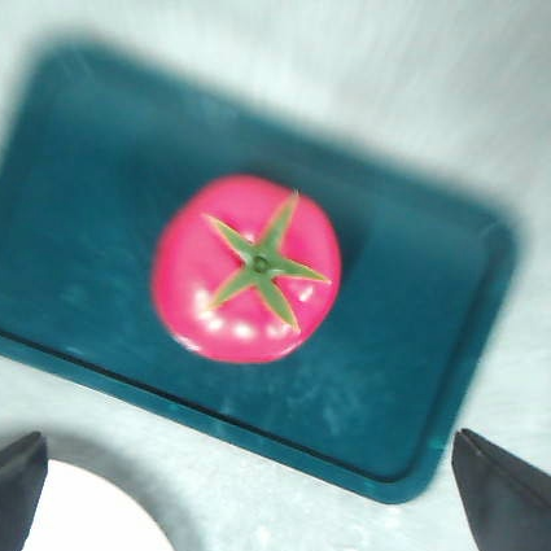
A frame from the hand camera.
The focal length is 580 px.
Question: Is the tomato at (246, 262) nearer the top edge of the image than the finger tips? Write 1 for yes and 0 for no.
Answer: 1

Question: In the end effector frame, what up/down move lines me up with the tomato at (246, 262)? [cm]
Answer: 0.5 up

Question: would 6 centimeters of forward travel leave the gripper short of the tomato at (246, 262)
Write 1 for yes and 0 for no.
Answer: 1

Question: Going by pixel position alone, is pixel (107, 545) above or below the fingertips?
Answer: below

